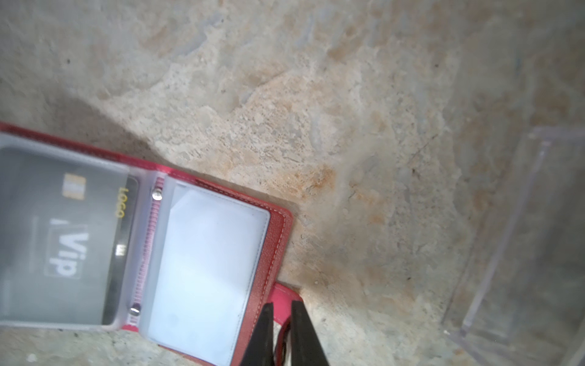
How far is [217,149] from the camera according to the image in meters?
0.116

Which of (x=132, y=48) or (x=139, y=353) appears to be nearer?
(x=132, y=48)

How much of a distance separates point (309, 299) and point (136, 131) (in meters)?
0.137

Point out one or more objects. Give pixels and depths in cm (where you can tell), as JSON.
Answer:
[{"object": "red snap strap", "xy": [283, 293], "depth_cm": 12.1}, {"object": "clear acrylic stand", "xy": [506, 237]}, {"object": "black credit card", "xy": [63, 237], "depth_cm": 10.3}]

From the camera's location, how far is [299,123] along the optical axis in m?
0.109

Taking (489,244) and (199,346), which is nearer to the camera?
(489,244)

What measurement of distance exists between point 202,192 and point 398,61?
0.390 ft

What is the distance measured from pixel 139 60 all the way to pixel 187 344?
0.159 m

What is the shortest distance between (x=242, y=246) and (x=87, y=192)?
82 millimetres

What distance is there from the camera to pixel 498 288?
0.106 m

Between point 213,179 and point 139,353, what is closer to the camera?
point 213,179

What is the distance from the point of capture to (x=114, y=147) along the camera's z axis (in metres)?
0.123

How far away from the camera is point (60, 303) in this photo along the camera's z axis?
10.9 centimetres

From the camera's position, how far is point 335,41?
0.102 metres

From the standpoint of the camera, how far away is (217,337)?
126 millimetres

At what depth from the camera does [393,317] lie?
11.6 cm

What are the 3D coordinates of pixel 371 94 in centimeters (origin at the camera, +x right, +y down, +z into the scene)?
(4.5, -4.9, 10.3)

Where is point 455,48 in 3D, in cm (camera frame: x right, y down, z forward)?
(8.2, -6.6, 9.7)
